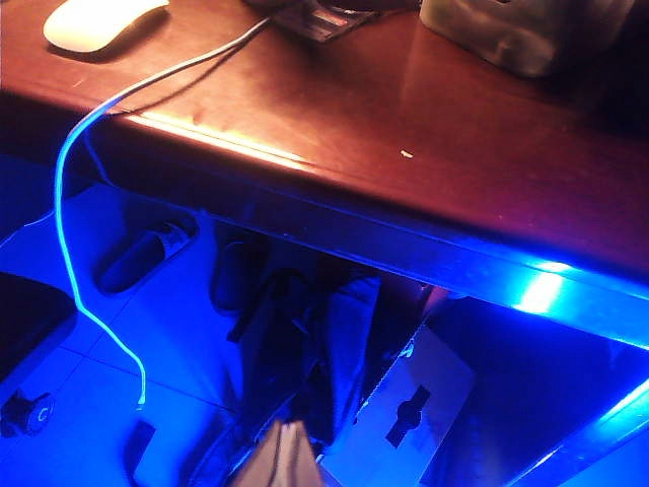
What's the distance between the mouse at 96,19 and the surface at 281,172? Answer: Around 21.2 cm, point to point.
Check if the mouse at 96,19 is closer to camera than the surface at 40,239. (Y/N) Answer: Y
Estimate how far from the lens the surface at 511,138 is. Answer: Roughly 33.4 cm from the viewpoint.
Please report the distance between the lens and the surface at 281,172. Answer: Approximately 28.8 cm.
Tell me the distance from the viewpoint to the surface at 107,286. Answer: It's roughly 111.4 cm from the lens.
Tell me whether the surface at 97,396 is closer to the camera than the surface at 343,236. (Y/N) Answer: N
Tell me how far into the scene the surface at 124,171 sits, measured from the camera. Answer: 32.4 cm.
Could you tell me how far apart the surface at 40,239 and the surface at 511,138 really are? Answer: Estimated: 125.1 cm.
